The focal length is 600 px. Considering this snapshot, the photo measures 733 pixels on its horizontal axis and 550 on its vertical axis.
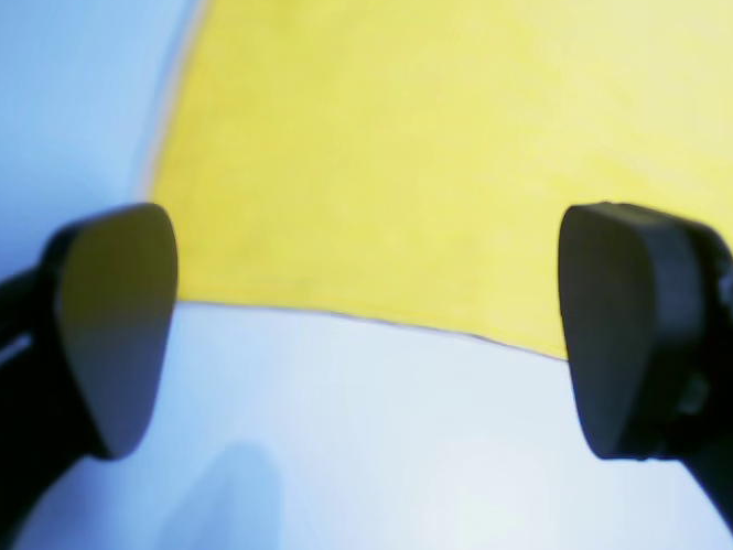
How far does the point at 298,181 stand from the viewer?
230 mm

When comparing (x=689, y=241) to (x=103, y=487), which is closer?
(x=689, y=241)

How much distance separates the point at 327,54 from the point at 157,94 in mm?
73

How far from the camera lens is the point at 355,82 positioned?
0.251 m

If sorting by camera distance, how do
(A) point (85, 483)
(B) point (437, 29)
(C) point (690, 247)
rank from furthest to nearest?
(B) point (437, 29) → (A) point (85, 483) → (C) point (690, 247)

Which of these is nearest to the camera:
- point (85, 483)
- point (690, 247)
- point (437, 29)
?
point (690, 247)

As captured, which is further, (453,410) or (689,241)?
(453,410)

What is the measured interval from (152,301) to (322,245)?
130 millimetres

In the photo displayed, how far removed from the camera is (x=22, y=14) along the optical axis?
220mm

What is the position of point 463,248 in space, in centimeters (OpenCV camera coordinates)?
(3.9, -1.1, 24.2)

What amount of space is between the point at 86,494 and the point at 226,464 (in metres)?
0.041

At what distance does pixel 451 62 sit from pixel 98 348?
23.0 centimetres

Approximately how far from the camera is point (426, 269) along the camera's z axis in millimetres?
234

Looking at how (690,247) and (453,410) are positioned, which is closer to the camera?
(690,247)

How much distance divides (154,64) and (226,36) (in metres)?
0.031

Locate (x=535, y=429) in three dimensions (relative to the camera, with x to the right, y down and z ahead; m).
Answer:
(0.063, 0.058, 0.226)

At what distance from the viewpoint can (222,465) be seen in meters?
0.195

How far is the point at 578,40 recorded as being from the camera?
0.299 metres

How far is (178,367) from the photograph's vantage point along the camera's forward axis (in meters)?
0.199

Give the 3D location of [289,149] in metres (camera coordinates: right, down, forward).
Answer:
(-0.030, -0.049, 0.233)

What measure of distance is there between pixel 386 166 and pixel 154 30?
0.344 feet

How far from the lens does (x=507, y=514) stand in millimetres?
214

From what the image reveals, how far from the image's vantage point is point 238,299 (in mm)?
211
